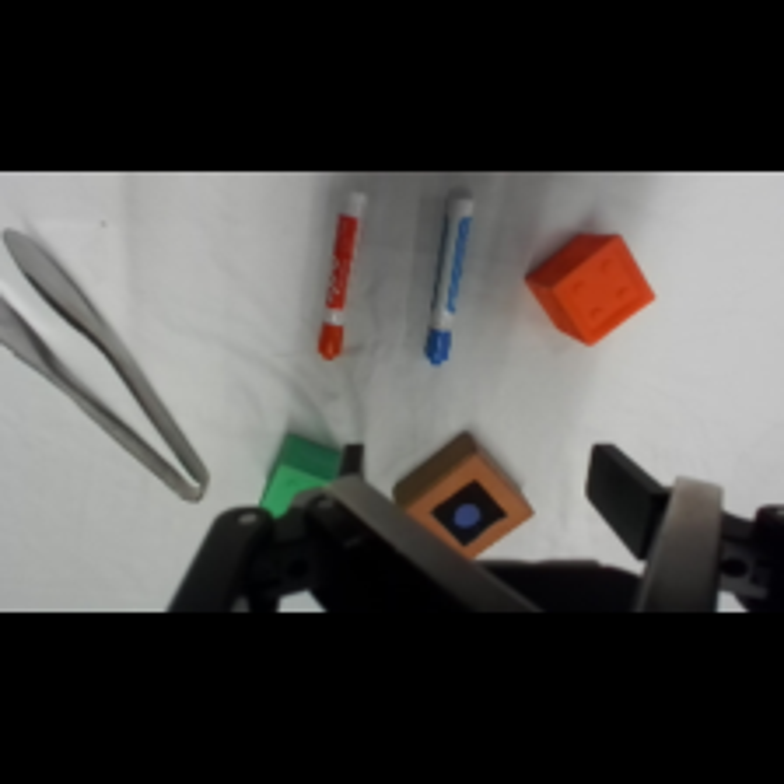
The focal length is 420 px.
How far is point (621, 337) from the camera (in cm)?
36.3
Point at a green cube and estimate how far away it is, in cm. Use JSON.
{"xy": [302, 470], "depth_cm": 33.0}
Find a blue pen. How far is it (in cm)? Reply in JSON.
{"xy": [449, 278], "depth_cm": 31.9}
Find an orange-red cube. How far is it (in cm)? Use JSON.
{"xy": [593, 285], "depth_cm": 29.6}
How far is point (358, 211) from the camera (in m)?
0.299
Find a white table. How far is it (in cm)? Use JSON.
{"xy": [211, 246], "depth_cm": 31.1}
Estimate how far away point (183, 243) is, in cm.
30.9
